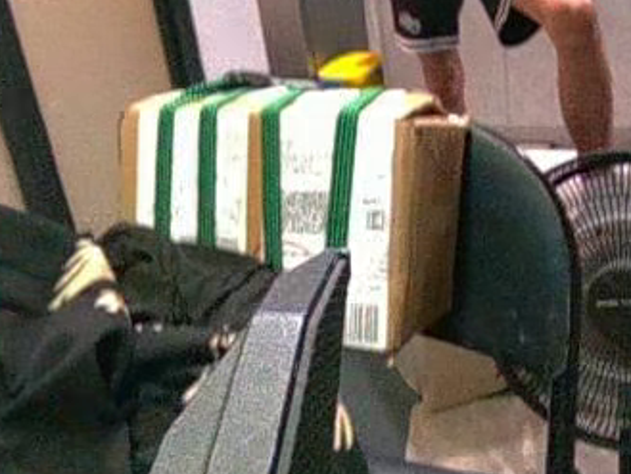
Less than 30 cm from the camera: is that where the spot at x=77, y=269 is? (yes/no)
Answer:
no
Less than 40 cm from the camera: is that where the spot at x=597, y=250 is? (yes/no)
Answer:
no
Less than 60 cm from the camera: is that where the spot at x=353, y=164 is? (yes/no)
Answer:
yes
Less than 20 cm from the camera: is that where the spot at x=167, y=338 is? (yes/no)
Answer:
no
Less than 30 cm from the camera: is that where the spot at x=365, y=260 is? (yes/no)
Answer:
no
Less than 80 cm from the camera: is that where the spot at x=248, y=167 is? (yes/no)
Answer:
yes
